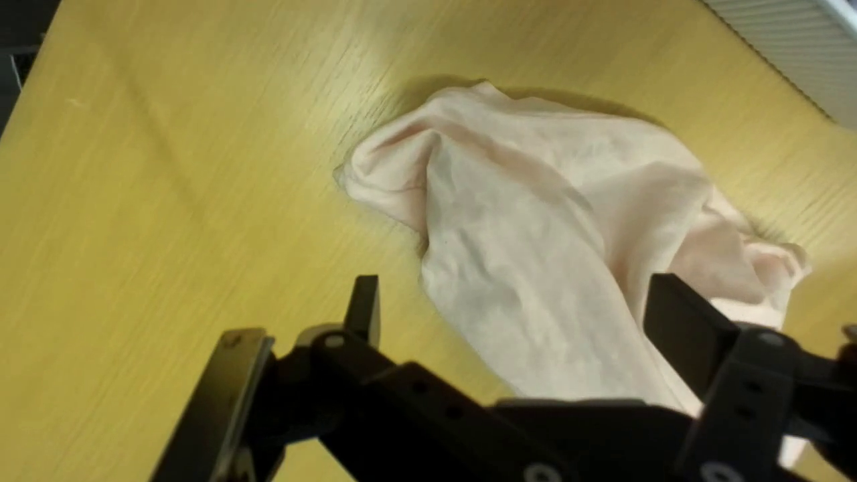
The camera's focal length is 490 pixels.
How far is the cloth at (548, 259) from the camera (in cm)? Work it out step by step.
True size ≈ 17.5 cm
Edges: (472, 345), (664, 130)
Apparent size = √((664 - 472)² + (345 - 130)²) = 288 px
Depth = focal length · true size / apparent size = 490 · 17.5 / 288 = 29.8 cm
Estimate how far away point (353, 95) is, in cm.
31.0
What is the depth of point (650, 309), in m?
0.16
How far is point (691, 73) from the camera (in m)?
0.30
